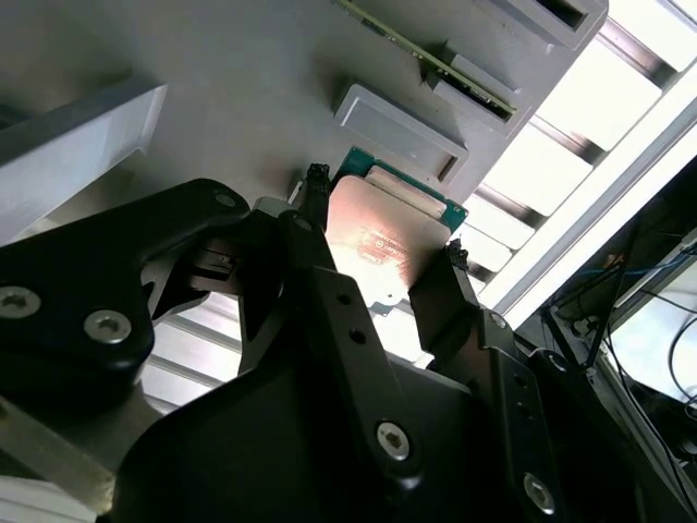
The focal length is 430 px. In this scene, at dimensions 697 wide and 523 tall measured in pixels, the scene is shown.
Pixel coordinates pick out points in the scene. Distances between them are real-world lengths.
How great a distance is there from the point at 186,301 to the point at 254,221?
26 mm

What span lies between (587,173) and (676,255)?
3.001 ft

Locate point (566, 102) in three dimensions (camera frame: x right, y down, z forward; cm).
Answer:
(9.6, -6.9, 18.8)

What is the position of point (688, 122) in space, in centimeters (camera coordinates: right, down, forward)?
(15.4, -6.2, 19.2)

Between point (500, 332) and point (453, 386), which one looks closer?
point (453, 386)

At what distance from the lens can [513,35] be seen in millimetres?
167

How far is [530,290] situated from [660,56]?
4.88 inches

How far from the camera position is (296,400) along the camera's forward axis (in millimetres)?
70

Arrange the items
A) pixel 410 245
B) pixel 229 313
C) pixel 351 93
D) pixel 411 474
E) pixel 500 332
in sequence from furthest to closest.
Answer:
pixel 229 313 > pixel 351 93 > pixel 410 245 > pixel 500 332 > pixel 411 474

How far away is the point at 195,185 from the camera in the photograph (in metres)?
0.10

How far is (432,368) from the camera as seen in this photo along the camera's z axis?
12.4 cm

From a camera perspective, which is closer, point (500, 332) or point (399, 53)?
point (500, 332)

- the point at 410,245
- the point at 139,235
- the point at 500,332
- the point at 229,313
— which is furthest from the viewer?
the point at 229,313

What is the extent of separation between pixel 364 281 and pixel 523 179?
0.350ft

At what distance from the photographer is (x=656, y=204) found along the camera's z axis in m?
1.12

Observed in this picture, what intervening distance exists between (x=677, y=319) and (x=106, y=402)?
1454mm

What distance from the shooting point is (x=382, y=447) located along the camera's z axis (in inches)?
2.39

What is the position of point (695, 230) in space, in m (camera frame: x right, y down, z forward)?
(0.723, -0.060, 0.885)

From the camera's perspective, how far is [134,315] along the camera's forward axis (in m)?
0.07

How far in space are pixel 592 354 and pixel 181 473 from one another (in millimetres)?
1092

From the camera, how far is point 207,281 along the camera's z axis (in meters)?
0.10

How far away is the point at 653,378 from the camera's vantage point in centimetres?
129.8

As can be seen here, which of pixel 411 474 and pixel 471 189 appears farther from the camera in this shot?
pixel 471 189
